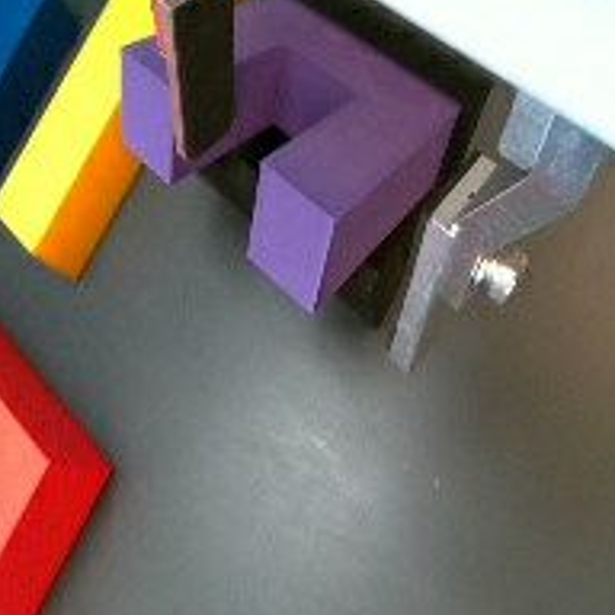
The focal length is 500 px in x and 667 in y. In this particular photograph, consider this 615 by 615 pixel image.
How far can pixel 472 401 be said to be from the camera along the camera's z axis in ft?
0.744

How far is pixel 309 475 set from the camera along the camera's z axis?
233 millimetres

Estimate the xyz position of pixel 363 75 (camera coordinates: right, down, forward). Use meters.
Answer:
(0.024, -0.074, 0.218)

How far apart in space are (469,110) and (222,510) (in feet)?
0.577

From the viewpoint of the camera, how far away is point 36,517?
0.209m

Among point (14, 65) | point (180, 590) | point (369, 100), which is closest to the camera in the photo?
point (369, 100)

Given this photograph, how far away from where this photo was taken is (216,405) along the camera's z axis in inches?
9.76

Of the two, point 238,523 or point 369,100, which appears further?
point 238,523

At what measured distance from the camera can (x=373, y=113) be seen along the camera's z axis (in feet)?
0.651

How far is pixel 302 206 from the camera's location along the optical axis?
15.9 centimetres

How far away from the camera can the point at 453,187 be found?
4.47 inches

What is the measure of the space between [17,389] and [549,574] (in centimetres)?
24.6

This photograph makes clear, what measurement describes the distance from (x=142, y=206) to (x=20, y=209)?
6.3 centimetres

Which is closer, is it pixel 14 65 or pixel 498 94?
pixel 498 94

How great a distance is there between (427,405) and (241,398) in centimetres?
8.8

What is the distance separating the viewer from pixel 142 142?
7.67 inches

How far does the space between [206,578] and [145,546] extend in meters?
0.034

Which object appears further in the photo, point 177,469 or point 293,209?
point 177,469

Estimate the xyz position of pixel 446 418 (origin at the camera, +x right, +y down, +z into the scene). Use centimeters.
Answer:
(6.1, 3.7, 22.7)

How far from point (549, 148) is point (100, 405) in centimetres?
23.3

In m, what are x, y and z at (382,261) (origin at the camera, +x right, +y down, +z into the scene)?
(0.035, -0.016, 0.242)

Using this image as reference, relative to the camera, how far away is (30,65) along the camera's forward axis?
29.3 centimetres

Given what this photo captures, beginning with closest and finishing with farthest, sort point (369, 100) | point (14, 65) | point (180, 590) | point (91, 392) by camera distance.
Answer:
point (369, 100) < point (180, 590) < point (91, 392) < point (14, 65)
